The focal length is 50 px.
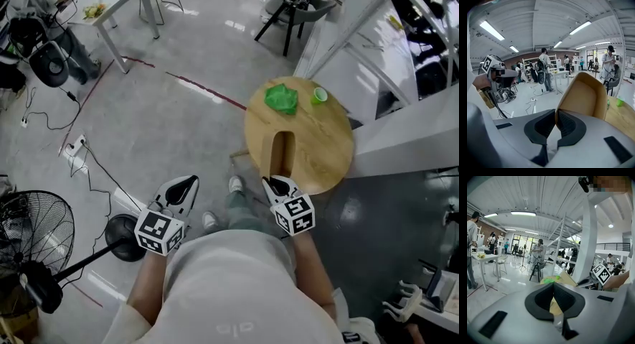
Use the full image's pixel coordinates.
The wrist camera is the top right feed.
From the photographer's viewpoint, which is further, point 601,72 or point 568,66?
point 568,66

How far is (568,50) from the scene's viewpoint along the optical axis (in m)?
4.572

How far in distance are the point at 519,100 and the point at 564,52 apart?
571.0cm

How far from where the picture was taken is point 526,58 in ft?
13.753

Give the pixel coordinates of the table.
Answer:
(624, 119)

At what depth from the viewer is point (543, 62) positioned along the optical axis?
5.372 ft

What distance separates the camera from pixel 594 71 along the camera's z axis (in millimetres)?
3825

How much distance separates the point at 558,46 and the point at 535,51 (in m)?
2.203

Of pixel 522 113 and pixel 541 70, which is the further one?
pixel 541 70

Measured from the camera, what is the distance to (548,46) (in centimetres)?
377.1

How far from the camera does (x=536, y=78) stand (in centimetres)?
338.7

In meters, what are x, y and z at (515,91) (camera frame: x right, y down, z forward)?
(-1.934, 0.428, 2.481)

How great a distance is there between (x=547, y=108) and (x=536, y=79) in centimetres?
251.6

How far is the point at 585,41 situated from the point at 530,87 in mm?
5305

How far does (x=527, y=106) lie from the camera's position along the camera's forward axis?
4.916 feet

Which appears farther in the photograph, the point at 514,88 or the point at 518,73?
the point at 514,88

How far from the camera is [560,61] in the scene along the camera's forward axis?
461.3 centimetres

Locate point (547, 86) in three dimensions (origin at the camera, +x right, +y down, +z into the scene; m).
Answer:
(-0.164, 0.106, 2.153)
